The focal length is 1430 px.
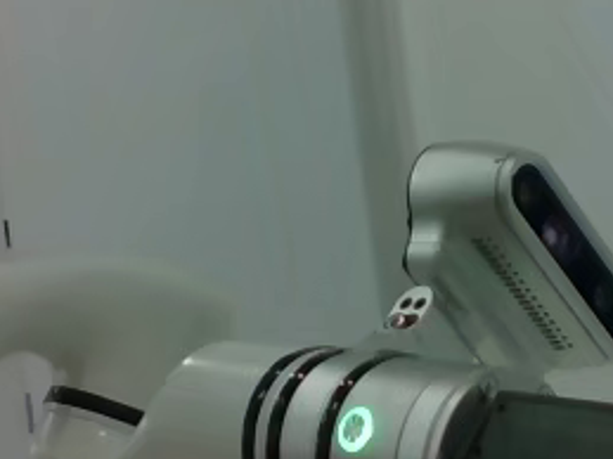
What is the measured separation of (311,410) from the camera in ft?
1.395

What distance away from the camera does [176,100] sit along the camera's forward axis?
4.851ft

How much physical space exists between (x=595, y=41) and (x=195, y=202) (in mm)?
556

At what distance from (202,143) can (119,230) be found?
0.122 m

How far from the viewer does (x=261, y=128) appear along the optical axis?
4.836ft

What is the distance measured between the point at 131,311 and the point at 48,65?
1.011 meters

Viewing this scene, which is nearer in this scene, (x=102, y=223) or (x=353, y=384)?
(x=353, y=384)

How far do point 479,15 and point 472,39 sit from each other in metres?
0.025

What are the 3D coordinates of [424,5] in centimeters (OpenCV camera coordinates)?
(11.3, -21.3, 136.4)

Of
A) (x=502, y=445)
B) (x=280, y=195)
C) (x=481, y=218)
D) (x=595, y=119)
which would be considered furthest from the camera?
(x=280, y=195)

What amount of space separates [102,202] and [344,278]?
0.840 ft

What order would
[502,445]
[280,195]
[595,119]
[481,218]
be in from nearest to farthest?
1. [502,445]
2. [481,218]
3. [595,119]
4. [280,195]

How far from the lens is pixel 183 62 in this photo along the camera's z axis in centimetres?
148.1

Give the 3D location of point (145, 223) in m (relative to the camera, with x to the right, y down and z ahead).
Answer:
(-0.163, -0.006, 1.471)

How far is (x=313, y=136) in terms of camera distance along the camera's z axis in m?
1.472

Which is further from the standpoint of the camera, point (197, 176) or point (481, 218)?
point (197, 176)

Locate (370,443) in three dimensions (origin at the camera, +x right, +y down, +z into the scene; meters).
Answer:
(0.018, 0.060, 0.402)

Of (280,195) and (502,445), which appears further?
(280,195)

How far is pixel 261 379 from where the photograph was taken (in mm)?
453

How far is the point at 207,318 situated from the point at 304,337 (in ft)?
3.090

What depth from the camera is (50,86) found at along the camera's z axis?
148.3 centimetres

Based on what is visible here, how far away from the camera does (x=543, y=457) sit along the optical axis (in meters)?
0.353

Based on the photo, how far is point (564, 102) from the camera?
1090 mm
